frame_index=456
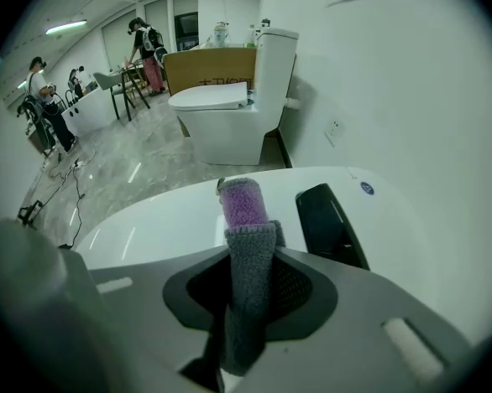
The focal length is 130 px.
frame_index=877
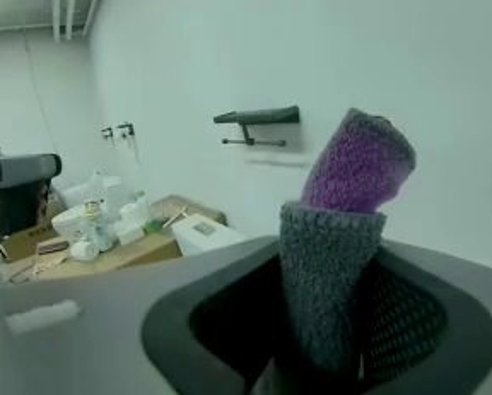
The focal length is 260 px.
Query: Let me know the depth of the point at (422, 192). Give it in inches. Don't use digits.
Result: nineteen inches
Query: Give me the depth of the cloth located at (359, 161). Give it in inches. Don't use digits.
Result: three inches
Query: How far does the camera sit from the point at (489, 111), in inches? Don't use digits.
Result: twelve inches
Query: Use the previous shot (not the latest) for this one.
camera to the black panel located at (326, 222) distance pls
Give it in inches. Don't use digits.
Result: four inches
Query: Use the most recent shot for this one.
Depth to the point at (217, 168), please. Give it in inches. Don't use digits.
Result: forty-six inches
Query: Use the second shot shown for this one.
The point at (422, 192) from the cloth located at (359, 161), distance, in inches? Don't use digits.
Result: twenty-one inches
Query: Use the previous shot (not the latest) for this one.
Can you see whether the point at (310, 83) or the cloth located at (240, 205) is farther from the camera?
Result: the point at (310, 83)
